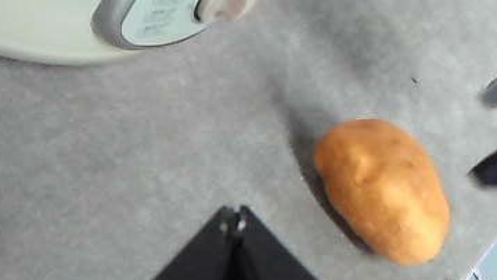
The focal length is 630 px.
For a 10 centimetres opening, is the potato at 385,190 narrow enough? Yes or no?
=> yes
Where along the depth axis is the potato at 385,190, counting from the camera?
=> 36.0 centimetres
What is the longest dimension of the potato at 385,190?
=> 9.5 centimetres
